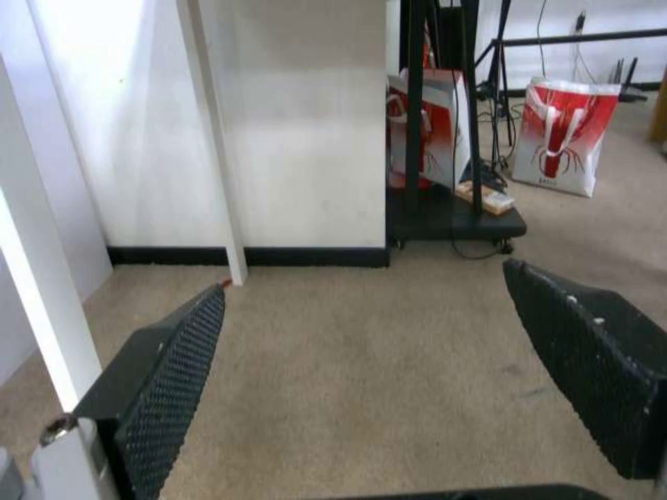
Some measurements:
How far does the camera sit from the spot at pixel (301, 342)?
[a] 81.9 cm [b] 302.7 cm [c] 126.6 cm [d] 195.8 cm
a
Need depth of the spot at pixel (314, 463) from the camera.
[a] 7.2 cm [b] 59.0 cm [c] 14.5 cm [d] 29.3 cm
b
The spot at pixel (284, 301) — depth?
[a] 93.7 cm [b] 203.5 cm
a
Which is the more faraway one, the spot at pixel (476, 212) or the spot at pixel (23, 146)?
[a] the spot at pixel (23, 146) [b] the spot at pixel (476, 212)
b
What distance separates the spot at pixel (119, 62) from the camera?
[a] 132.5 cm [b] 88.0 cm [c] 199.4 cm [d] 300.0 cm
b
